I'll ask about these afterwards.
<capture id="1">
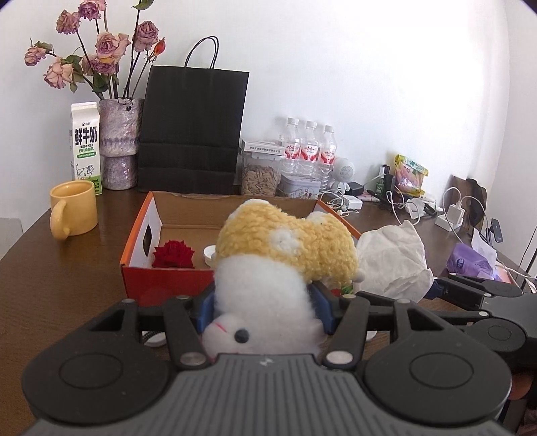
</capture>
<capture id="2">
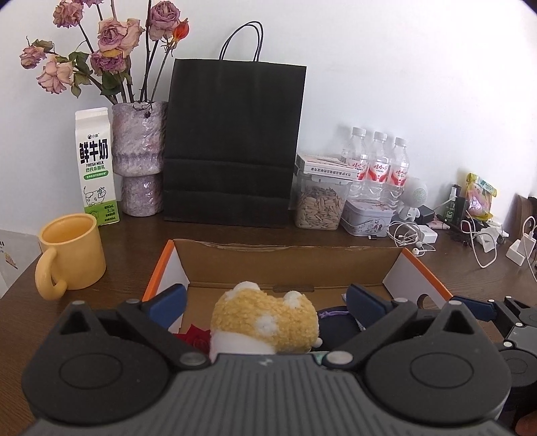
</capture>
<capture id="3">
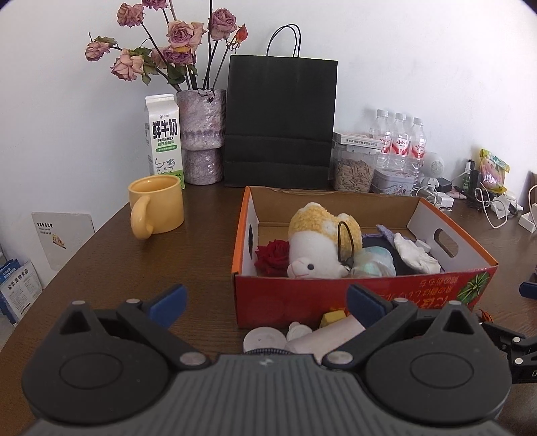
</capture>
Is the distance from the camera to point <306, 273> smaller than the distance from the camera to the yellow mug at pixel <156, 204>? yes
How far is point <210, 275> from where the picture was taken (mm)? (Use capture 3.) about 313 millimetres
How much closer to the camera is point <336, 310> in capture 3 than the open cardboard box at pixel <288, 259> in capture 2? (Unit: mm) 97 millimetres
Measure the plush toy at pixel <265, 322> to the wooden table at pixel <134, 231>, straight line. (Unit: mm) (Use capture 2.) about 356 millimetres
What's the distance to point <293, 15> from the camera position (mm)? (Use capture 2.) about 427 millimetres
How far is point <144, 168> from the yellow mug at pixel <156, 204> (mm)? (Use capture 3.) about 422 millimetres
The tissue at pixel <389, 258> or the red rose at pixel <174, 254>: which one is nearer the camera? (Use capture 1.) the tissue
